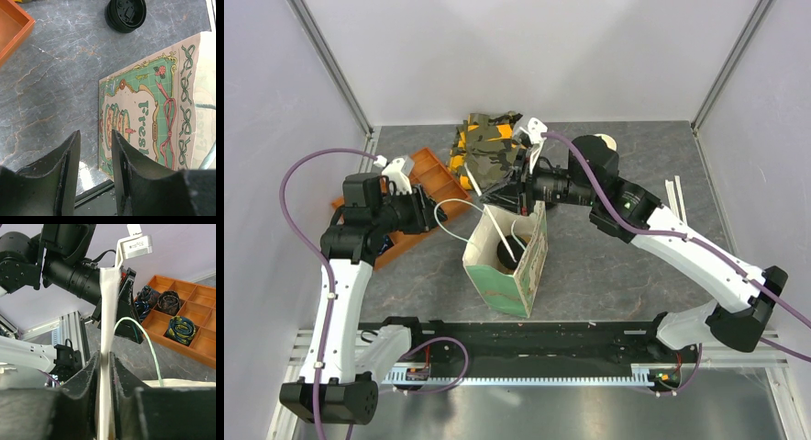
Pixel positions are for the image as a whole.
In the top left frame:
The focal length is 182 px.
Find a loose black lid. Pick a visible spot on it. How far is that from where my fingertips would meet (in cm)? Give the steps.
Where the fingertips would meet: pixel (95, 134), depth ~ 14.9 cm
Loose black lid: pixel (127, 13), depth ~ 41.7 cm
Ahead = object depth - fingertip depth = 41.7 - 14.9 = 26.8 cm
Right of the fingertips ~ 7.0 cm
Down from the fingertips ~ -24.6 cm
Distance = sqrt(ahead**2 + right**2 + down**2) = sqrt(26.8**2 + 7.0**2 + (-24.6)**2) = 37.0 cm
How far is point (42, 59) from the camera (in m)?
0.368
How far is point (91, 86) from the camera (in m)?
0.416
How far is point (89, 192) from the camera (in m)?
0.410
